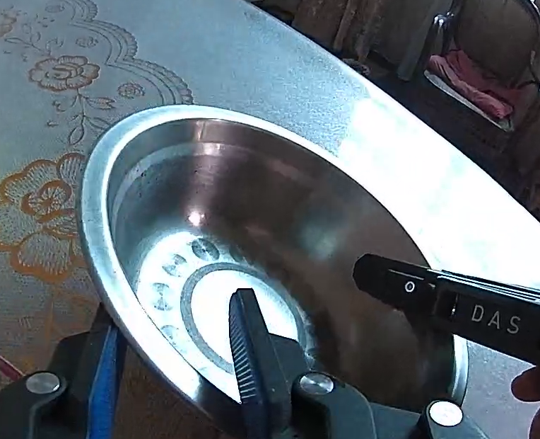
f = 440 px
(1) From this vantage point, how far off is the surface at (198, 359)? Answer in a sentence.
Solution: In camera coordinates, the surface at (198, 359) has a depth of 0.158 m.
(2) Tell me the distance from the viewpoint to the surface at (285, 173). Answer in a sentence.
Solution: The z-distance from the camera to the surface at (285, 173) is 0.207 m.
(3) What's the depth of the surface at (38, 191) in this frame? Answer in a sentence.
Solution: Seen from the camera, the surface at (38, 191) lies at a depth of 0.218 m.
(4) Could you check which is nearer to the camera, the surface at (391, 126) or the surface at (389, 219)? Answer in a sentence.
Solution: Of the surface at (391, 126) and the surface at (389, 219), the shallower in depth is the surface at (389, 219).
